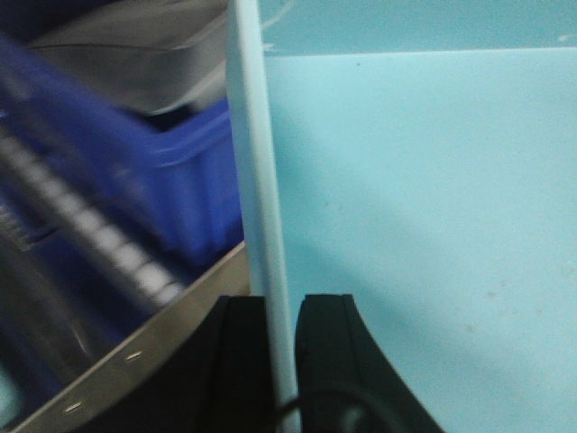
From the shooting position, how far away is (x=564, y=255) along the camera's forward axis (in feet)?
0.650

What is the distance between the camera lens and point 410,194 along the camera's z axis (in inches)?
7.54

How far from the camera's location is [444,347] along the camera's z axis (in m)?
0.183

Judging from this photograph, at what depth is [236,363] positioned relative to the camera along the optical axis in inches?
3.25

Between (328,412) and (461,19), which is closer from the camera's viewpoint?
(328,412)

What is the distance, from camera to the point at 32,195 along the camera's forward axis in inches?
21.68

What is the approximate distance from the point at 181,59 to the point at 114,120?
69 mm

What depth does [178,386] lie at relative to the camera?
0.239 ft

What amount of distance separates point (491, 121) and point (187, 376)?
0.613ft

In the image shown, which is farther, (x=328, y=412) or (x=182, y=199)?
(x=182, y=199)

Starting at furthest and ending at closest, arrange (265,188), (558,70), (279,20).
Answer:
(558,70) > (279,20) > (265,188)

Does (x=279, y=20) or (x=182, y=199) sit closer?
(x=279, y=20)

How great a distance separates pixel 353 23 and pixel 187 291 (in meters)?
0.312

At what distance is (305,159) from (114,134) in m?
0.193

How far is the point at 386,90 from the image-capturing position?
0.201m

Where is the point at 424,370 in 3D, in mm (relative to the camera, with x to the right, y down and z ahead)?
(59, 70, 181)

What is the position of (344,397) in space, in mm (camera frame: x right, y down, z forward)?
(11, 31, 71)

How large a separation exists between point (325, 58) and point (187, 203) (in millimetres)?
221

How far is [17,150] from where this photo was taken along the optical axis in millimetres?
591

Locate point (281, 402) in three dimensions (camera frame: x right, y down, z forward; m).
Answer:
(0.001, 0.035, 0.076)

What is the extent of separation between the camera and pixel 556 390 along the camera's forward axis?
0.611 ft

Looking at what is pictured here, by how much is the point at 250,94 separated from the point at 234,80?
31 mm

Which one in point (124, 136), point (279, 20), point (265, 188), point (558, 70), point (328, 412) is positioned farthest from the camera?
point (124, 136)
